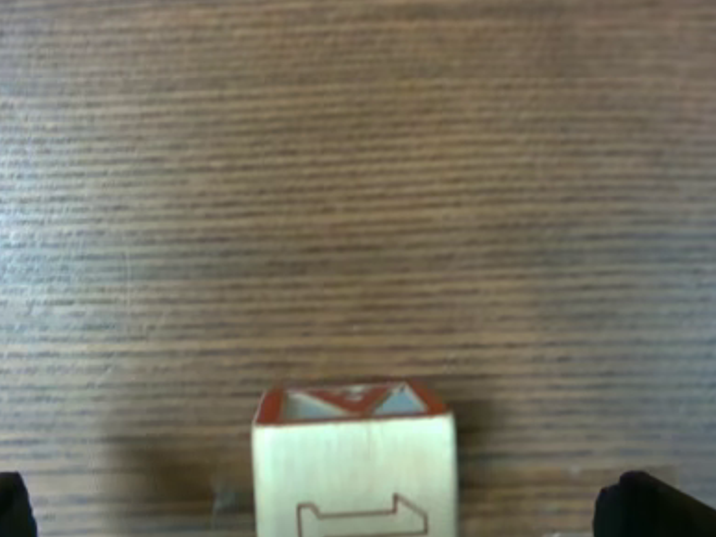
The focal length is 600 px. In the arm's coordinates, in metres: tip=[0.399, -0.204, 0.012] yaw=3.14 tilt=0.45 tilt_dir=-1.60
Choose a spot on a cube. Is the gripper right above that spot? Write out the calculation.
Cube: pixel (354, 441)
Spot straight below the gripper: (320, 506)
Gap right in the picture ≈ 0.005 m
Gap up in the picture ≈ 0.013 m
Picture right, in the arm's axes = (cos(yaw), sin(yaw)) = (cos(3.14), sin(3.14)) = (-1.000, 0.002)
Picture up, in the arm's axes = (-sin(yaw), cos(yaw)) = (-0.002, -1.000)
Move = gap right · picture right + gap up · picture up = 0.005 · (-1.000, 0.002) + 0.013 · (-0.002, -1.000) = (-0.005, -0.013) m
Goal = tip + move = (0.399, -0.204) + (-0.005, -0.013) = (0.394, -0.217) m
Distance to move = √((-0.005)² + (-0.013)²) = 0.014 m
Lined up (within 0.02 m)? 0.014 < 0.02, so yes
